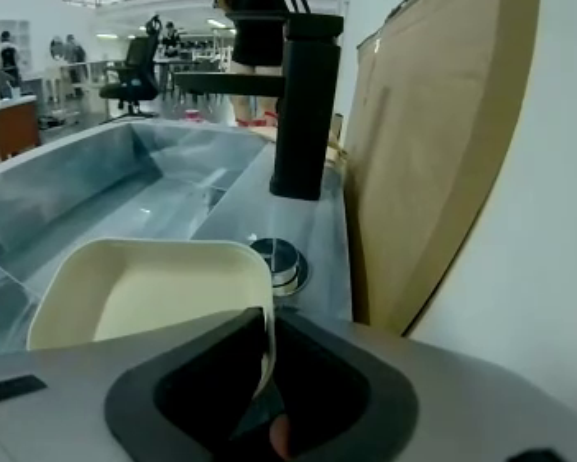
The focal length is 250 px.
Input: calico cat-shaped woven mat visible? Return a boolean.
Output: False
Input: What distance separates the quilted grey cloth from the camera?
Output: No quilted grey cloth in view.
